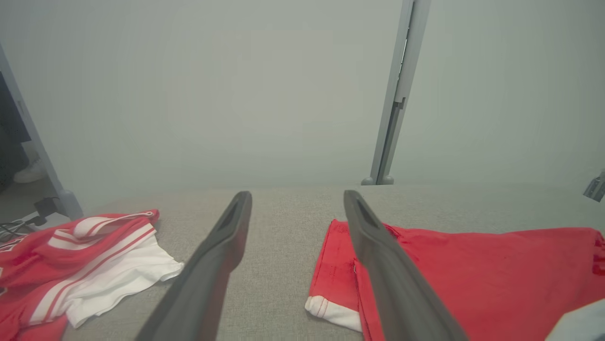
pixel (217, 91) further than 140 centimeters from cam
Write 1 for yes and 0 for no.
0

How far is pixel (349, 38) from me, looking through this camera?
58.2 centimeters

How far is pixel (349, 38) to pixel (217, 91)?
36.4 centimeters

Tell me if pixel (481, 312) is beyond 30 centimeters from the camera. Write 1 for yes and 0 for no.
0

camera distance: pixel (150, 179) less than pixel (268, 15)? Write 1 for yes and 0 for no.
0

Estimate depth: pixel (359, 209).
9.4 centimeters

